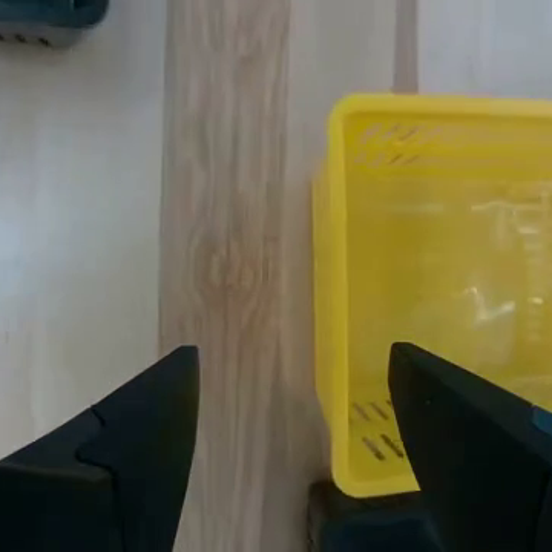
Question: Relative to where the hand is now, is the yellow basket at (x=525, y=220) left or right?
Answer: Pretty sure it's right.

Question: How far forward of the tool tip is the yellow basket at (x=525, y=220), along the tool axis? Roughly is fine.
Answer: Around 12 centimetres to go.

